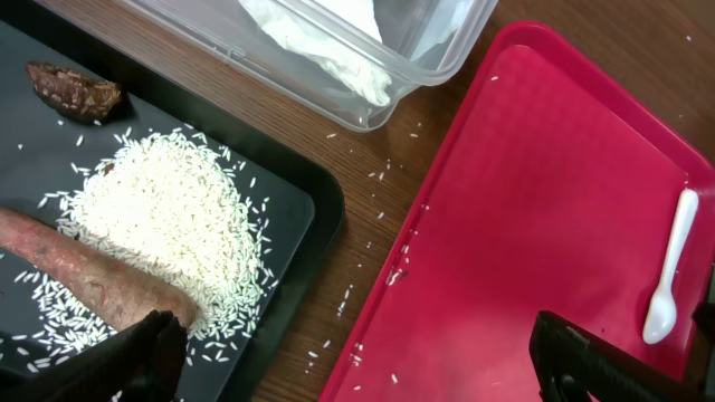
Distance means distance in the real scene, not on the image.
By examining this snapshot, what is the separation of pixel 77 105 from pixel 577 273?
38.1cm

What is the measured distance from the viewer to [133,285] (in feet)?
0.641

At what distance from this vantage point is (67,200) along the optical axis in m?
0.207

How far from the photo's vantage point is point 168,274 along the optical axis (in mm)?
217

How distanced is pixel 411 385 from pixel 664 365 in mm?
255

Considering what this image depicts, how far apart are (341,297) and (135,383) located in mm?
179

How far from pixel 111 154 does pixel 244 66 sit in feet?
0.326

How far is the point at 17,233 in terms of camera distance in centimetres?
18.7

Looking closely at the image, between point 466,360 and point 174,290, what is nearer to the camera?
point 174,290

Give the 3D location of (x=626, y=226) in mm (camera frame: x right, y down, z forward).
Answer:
(250, 22, 334)

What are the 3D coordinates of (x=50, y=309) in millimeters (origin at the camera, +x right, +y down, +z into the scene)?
(-171, 60, 200)

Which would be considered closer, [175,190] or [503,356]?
[175,190]

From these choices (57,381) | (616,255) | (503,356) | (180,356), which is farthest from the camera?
(616,255)

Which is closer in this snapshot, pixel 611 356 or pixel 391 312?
pixel 611 356

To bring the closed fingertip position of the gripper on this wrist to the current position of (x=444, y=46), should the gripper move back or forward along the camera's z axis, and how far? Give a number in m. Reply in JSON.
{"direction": "forward", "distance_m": 0.095}

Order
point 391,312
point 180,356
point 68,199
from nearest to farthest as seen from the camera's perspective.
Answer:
point 180,356 → point 68,199 → point 391,312

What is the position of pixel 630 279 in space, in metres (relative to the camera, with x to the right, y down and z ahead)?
(0.251, 0.071, 0.330)

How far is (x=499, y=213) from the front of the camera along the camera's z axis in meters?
0.294

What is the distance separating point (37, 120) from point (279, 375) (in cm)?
21.0

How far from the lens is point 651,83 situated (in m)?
0.367

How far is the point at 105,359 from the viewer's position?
0.223 ft

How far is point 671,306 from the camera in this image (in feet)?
1.078

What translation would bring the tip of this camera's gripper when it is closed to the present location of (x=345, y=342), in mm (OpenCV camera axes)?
(-7, 63, 154)

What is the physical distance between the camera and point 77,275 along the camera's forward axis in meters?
0.188

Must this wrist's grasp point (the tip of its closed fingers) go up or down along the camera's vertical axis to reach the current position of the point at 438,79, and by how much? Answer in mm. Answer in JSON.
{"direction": "up", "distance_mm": 91}

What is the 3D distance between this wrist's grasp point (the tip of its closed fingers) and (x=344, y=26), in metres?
0.126

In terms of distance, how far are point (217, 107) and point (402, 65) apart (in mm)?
105
